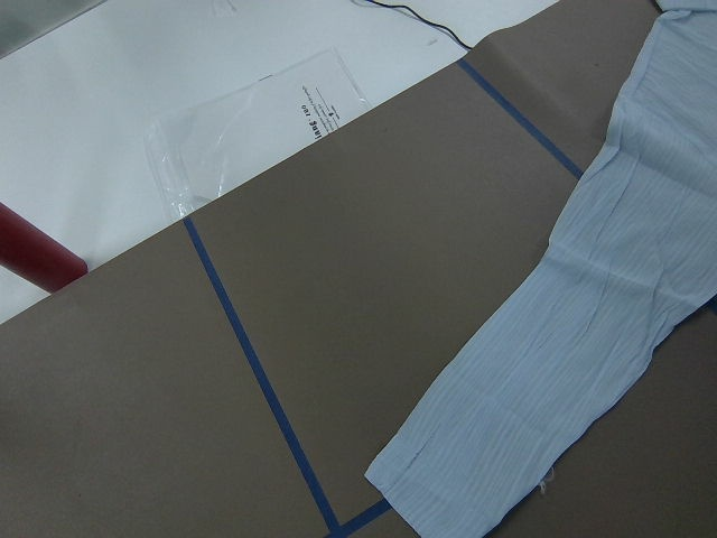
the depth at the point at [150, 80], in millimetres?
921 millimetres from the camera.

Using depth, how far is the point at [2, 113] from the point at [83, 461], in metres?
Roughly 0.750 metres.

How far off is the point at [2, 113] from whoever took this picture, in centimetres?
Roughly 95.6 centimetres from the viewpoint.

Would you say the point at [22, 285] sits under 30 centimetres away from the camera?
no

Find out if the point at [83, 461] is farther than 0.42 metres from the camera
yes

